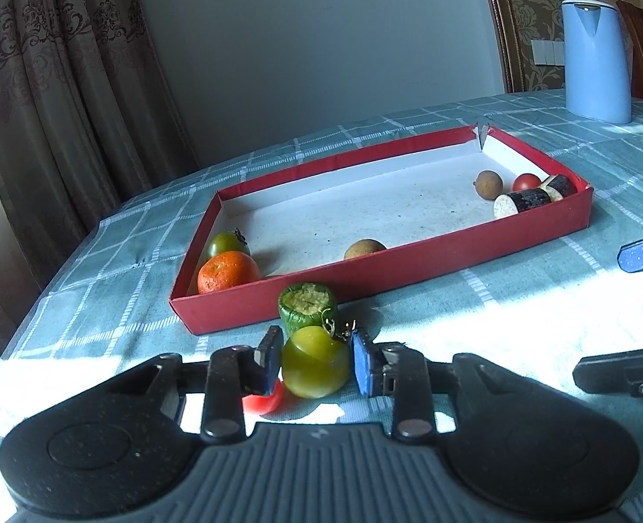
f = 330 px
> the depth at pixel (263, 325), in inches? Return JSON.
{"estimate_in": 8.2}
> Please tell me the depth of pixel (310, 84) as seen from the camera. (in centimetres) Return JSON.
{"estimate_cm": 106.9}
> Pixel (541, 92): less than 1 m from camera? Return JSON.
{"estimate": true}
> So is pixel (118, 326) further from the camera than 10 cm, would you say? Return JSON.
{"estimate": true}
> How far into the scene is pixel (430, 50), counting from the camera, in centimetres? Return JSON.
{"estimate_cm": 92.4}
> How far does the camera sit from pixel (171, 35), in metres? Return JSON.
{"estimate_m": 0.959}
